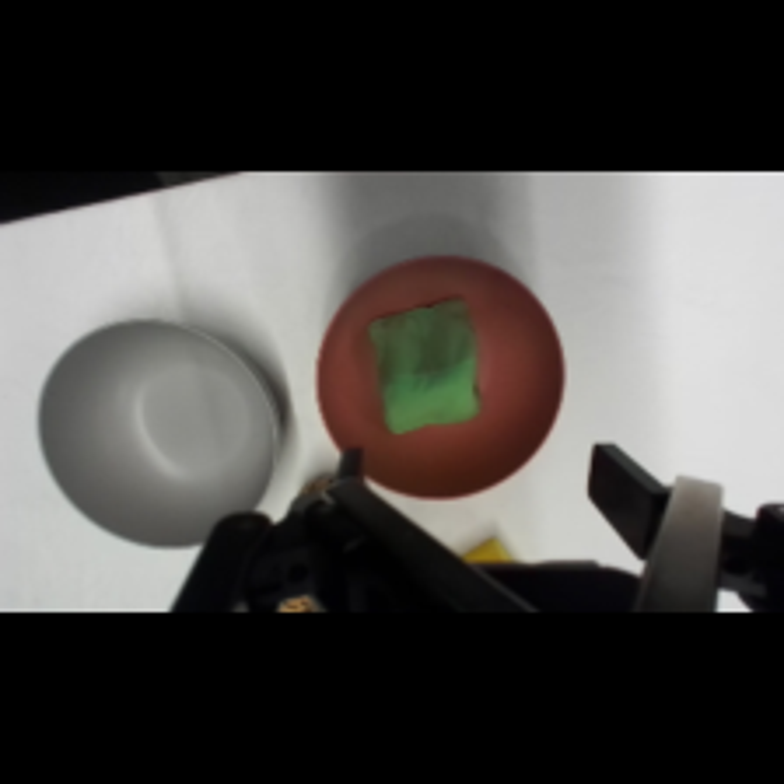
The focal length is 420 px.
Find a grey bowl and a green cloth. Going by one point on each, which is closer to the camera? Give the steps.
Grey bowl: pixel (159, 435), depth ~ 36.1 cm
Green cloth: pixel (428, 358), depth ~ 31.9 cm
Depths: 31.9 < 36.1
Answer: green cloth
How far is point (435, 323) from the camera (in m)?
0.32
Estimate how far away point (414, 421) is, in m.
0.34
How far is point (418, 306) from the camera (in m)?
0.33
